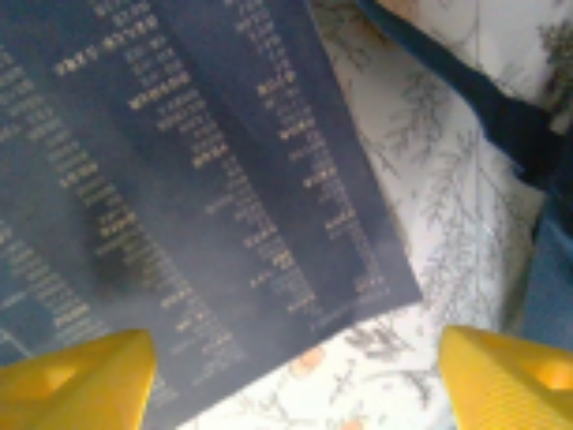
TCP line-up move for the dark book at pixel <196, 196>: 29 mm left, then 33 mm up
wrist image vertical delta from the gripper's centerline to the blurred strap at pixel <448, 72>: 64 mm up
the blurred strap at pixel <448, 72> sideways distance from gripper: 54 mm right
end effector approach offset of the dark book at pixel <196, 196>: 24 mm
